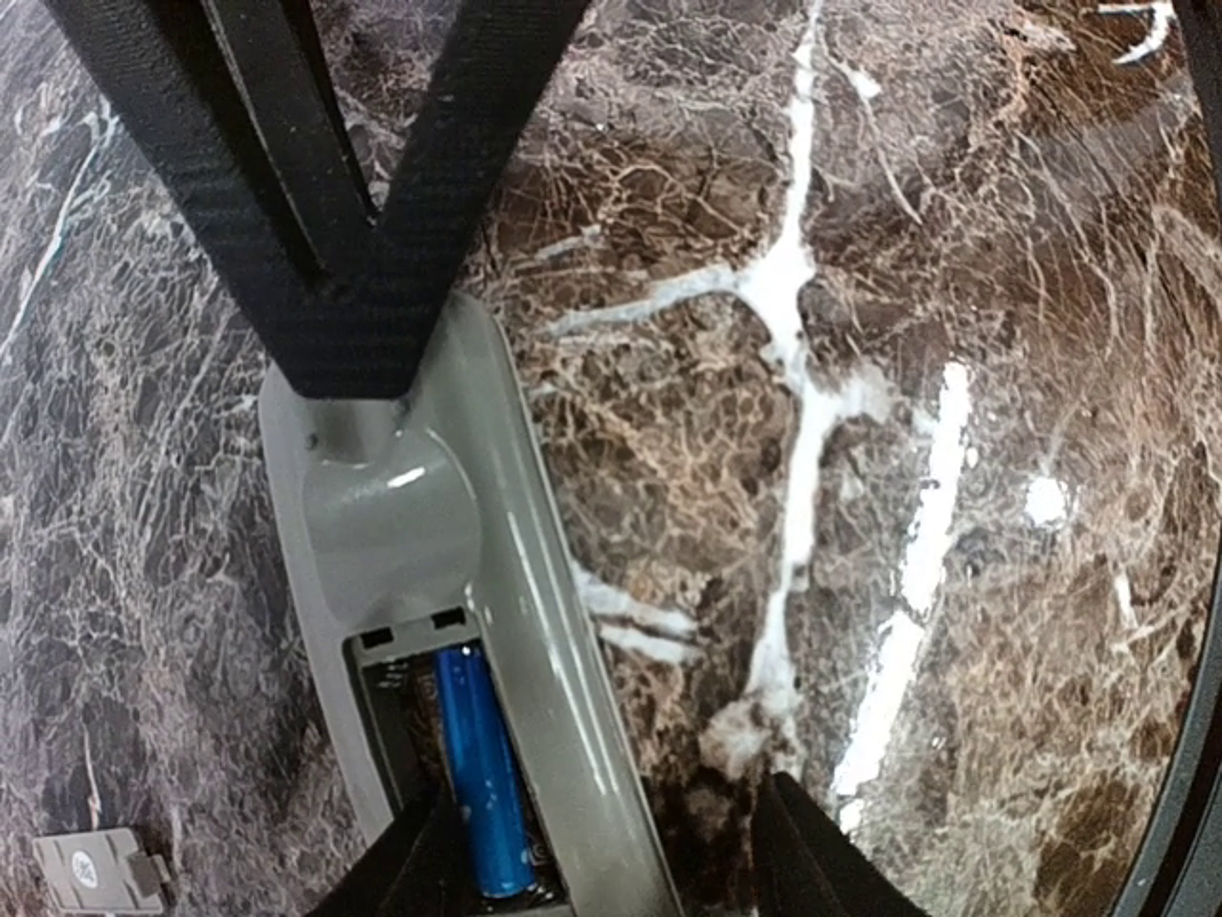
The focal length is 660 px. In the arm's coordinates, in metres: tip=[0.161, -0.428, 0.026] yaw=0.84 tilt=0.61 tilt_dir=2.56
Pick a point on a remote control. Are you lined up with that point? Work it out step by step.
Remote control: pixel (384, 518)
Spot straight below the gripper: (610, 808)
Offset right in the picture ≈ -0.034 m
Offset up in the picture ≈ 0.046 m
Picture right, in the arm's axes = (cos(yaw), sin(yaw)) = (cos(0.84), sin(0.84)) = (0.667, 0.745)
Picture up, in the arm's axes = (-sin(yaw), cos(yaw)) = (-0.745, 0.667)
Move = offset right × picture right + offset up × picture up = -0.034 × (0.667, 0.745) + 0.046 × (-0.745, 0.667) = (-0.057, 0.005) m
Goal = tip + move = (0.161, -0.428) + (-0.057, 0.005) = (0.104, -0.423) m
Distance to move = √((-0.057)² + 0.005²) = 0.057 m
Lined up (within 0.02 m)? 0.057 ≥ 0.02, so no
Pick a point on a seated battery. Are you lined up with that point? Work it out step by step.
Seated battery: pixel (480, 774)
Spot straight below the gripper: (610, 808)
Offset right in the picture ≈ -0.019 m
Offset up in the picture ≈ 0.007 m
Picture right, in the arm's axes = (cos(yaw), sin(yaw)) = (cos(0.84), sin(0.84)) = (0.667, 0.745)
Picture up, in the arm's axes = (-sin(yaw), cos(yaw)) = (-0.745, 0.667)
Move = offset right × picture right + offset up × picture up = -0.019 × (0.667, 0.745) + 0.007 × (-0.745, 0.667) = (-0.018, -0.009) m
Goal = tip + move = (0.161, -0.428) + (-0.018, -0.009) = (0.143, -0.437) m
Distance to move = √((-0.018)² + (-0.009)²) = 0.02012 m
Lined up (within 0.02 m)? 0.02012 ≥ 0.02, so no
